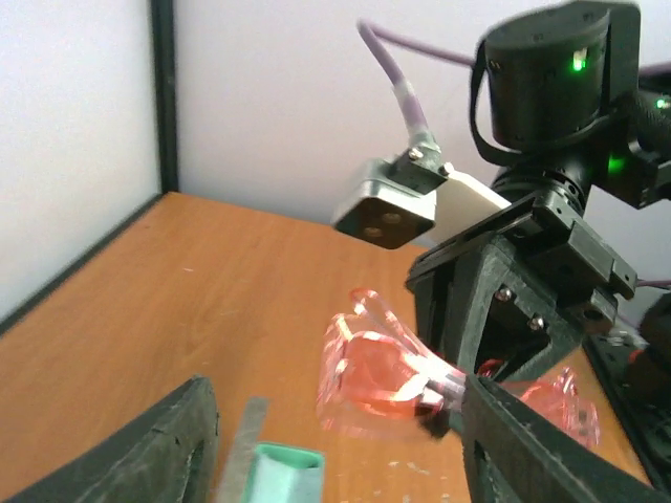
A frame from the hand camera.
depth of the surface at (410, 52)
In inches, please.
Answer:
25 inches.
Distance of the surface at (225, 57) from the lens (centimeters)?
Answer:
68 centimeters.
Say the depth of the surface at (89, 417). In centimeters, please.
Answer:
38 centimeters.
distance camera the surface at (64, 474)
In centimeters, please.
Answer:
6 centimeters.
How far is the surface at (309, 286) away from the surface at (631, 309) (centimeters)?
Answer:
55 centimeters.
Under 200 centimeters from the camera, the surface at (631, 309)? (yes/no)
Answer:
Yes.
